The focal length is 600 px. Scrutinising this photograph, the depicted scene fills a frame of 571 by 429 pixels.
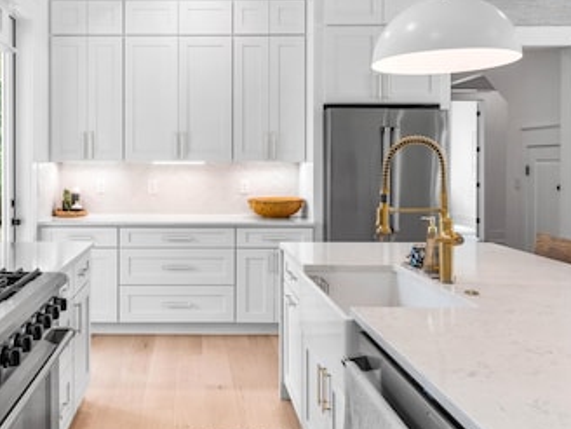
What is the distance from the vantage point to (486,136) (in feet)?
26.1

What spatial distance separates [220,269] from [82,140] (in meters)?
1.47

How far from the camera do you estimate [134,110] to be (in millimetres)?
4568

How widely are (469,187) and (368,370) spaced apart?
187 inches

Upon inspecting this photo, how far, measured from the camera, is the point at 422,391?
1486mm

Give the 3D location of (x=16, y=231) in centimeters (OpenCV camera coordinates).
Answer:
(-193, 13, 411)

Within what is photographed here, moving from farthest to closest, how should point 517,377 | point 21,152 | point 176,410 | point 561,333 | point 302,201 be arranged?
point 302,201 → point 21,152 → point 176,410 → point 561,333 → point 517,377

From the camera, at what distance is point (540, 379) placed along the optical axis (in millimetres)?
1299

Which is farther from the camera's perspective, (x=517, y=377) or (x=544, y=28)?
(x=544, y=28)

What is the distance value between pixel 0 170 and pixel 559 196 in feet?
16.5

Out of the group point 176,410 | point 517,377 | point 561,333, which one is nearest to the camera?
point 517,377

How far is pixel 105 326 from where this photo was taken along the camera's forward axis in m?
4.51

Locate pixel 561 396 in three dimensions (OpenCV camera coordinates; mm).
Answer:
(484, 322, 1205)

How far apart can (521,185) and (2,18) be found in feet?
21.1

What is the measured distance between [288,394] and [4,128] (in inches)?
101

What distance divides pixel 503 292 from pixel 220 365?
228 centimetres

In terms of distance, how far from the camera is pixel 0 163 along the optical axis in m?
3.90

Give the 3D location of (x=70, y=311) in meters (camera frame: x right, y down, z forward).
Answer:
(-0.98, 0.44, 2.66)

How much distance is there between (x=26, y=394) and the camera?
1.66 metres

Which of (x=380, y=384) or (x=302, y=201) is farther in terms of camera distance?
(x=302, y=201)

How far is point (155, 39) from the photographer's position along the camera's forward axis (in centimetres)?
453

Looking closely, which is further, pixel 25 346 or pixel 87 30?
pixel 87 30

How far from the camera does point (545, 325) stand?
1.73 m
